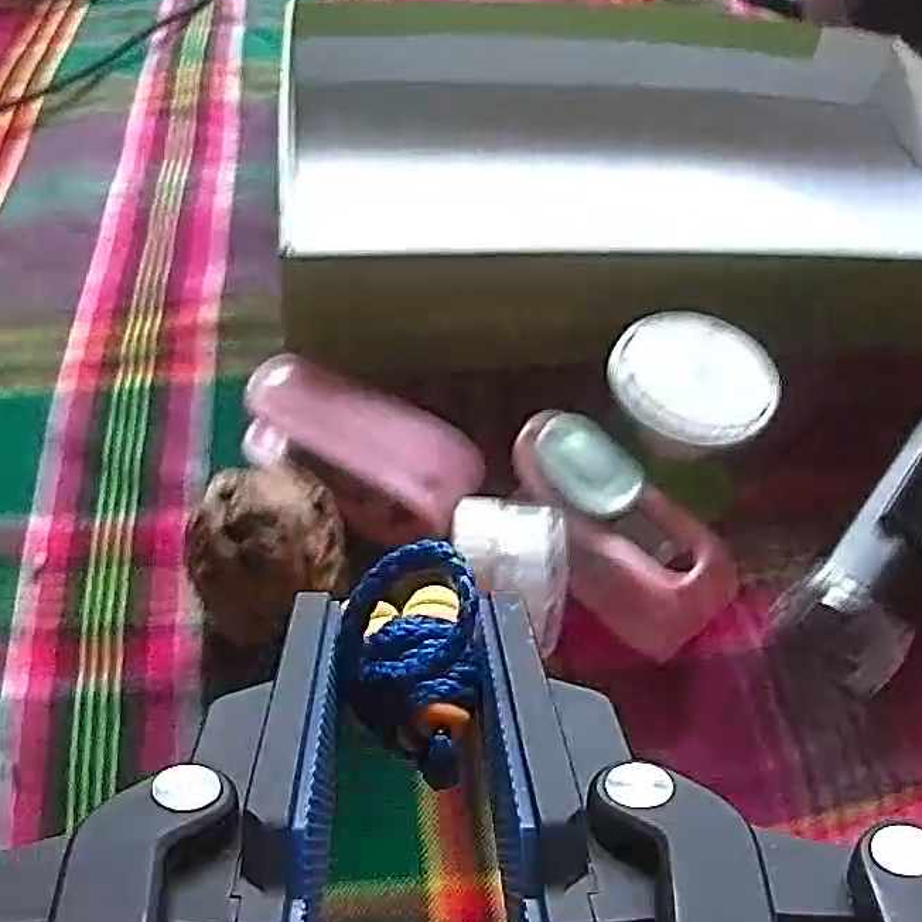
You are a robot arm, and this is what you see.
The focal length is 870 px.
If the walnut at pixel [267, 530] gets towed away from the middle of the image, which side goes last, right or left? right
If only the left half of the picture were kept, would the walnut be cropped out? no
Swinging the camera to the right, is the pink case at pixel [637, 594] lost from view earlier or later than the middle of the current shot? later
